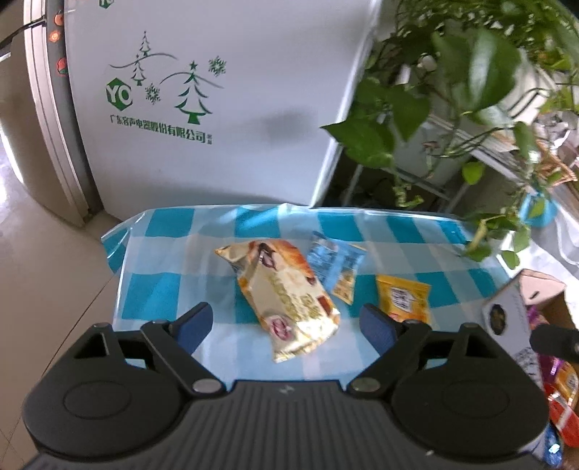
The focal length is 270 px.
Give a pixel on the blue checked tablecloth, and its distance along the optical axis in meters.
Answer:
[174,286], 0.248 meters

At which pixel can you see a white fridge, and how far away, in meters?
(217, 109), 0.296 meters

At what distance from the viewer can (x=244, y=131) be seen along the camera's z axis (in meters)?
0.309

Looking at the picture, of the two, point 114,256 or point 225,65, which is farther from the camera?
point 114,256

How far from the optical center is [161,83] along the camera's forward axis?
0.286 metres

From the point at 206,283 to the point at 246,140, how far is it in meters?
0.182

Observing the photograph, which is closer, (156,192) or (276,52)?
(276,52)

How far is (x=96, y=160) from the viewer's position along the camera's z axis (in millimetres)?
459

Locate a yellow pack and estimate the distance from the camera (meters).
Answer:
[404,298], 0.269 meters

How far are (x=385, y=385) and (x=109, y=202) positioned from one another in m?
0.696

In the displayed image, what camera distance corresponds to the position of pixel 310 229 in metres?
0.340

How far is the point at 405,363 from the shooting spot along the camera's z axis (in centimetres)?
6.8

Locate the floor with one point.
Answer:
(47, 275)

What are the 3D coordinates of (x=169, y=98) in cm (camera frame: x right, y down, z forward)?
(-15.7, -19.4, 30.0)

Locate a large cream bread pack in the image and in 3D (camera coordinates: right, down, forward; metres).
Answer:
(290, 297), at (0.003, 0.043, 0.210)

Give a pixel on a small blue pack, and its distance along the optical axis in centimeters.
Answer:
(337, 268), 28.0 centimeters

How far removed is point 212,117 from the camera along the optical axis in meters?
0.307

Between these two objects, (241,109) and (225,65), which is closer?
(225,65)

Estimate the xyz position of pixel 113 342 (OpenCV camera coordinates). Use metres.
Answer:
(-0.058, 0.033, 0.072)

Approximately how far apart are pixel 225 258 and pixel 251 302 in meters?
0.048

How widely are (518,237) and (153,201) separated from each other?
0.715 metres

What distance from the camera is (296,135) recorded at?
29.3cm

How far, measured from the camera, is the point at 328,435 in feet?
0.142
